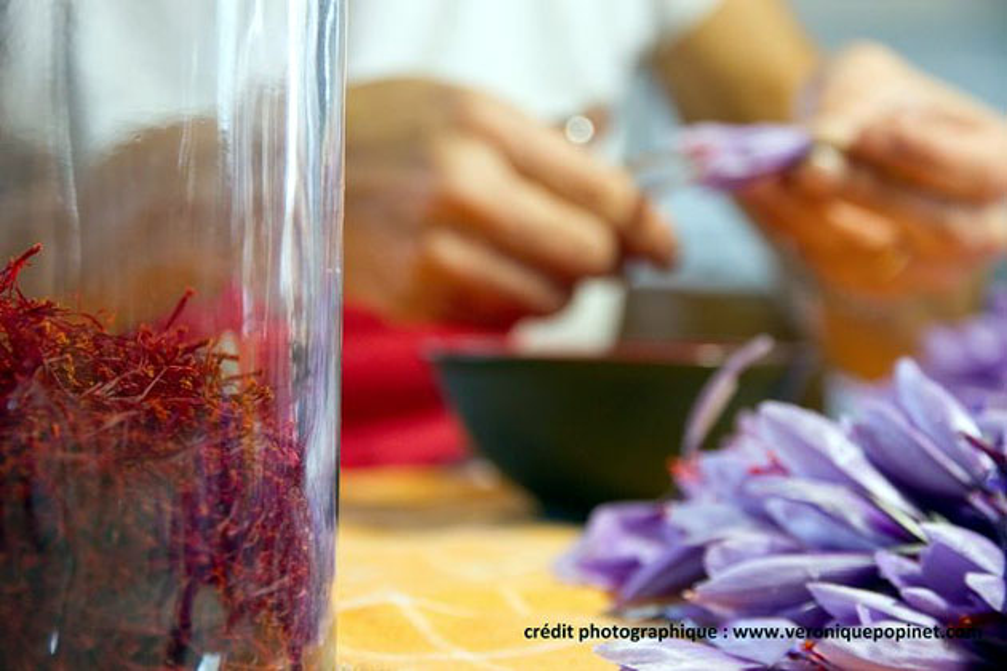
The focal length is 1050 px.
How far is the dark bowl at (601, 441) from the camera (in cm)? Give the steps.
Endpoints: (444, 396), (818, 396)
Real span ≈ 16.5 cm
Span in pixels = 818 - 444 = 374 px
Distance = focal length · real span / span in pixels = 1050 · 16.5 / 374 = 46.3 cm
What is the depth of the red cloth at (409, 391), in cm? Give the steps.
Endpoints: (359, 311), (359, 468)
Real span ≈ 12.8 cm
Span in pixels = 468 - 311 = 157 px
Distance = focal length · real span / span in pixels = 1050 · 12.8 / 157 = 85.6 cm
